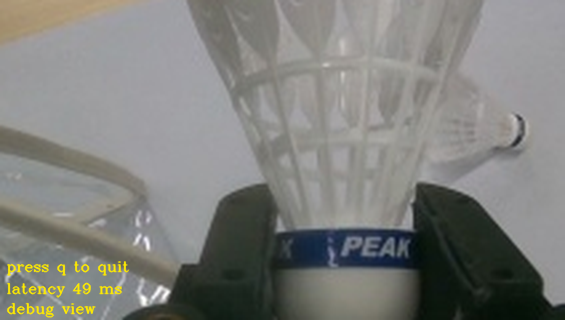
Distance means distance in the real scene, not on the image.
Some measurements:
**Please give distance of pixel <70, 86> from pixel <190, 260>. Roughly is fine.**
approximately 14 cm

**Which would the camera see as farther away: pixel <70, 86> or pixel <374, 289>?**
pixel <70, 86>

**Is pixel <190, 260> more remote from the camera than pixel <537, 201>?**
no

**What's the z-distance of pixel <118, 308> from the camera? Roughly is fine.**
approximately 32 cm

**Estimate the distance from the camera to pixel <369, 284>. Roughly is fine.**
approximately 9 cm

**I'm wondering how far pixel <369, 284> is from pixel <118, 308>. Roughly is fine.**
approximately 26 cm

